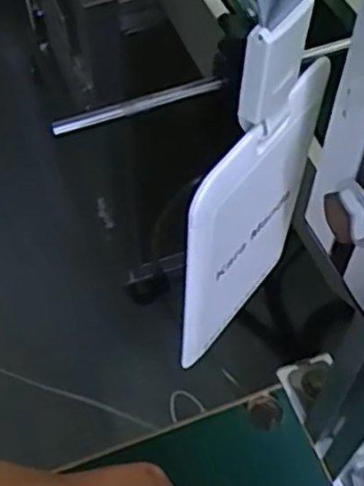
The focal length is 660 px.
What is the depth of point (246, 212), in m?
0.211
